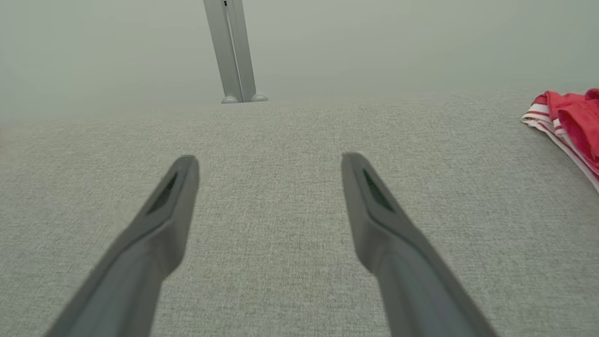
What's the camera's distance to the surface at [523, 287], in centimetres?

21.4

Can you tell how far the surface at [473, 249] is from the camera, in centimetres?

23.5

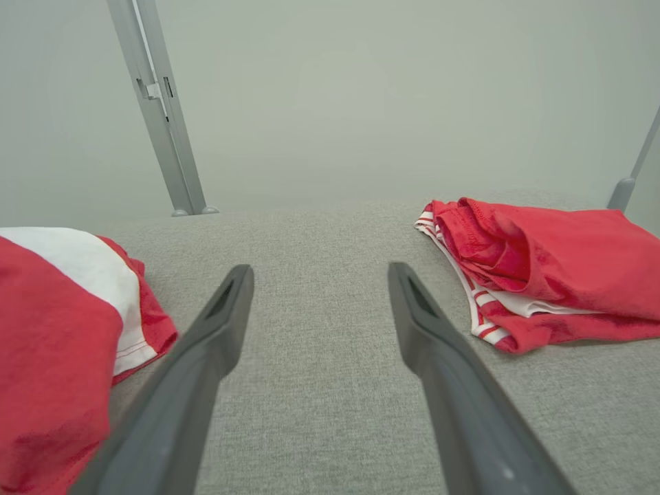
What's the camera's distance to the surface at [623, 172], in centimetres?

76.9

Can you tell how far the garment at [20, 324] is from the camera, in centimetres?

16.4

